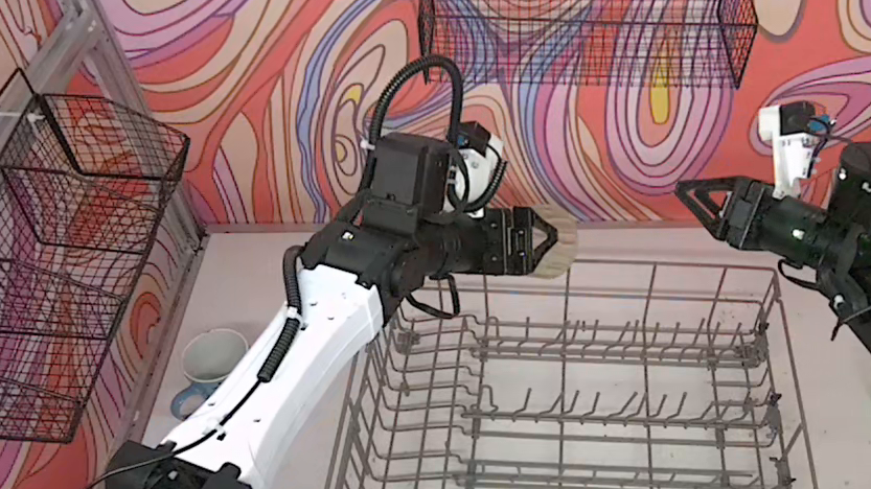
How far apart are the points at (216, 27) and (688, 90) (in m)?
0.65
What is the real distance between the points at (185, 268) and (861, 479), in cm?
104.4
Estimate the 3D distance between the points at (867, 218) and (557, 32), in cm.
54.7
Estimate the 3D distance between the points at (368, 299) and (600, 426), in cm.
47.6
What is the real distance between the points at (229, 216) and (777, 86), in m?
0.88
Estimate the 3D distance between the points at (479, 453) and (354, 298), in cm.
43.3
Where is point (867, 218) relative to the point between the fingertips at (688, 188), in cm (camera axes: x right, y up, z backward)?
11.6, -5.0, 16.9
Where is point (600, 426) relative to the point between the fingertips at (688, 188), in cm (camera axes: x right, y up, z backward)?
-8.0, -27.9, -14.6
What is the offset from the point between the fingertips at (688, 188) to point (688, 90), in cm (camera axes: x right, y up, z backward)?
6.2, 18.5, -29.0
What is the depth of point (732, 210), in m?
0.74
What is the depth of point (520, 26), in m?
1.05
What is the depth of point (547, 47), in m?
1.05
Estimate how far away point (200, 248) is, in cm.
123.7
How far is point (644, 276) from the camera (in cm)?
98.8
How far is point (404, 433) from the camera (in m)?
0.96
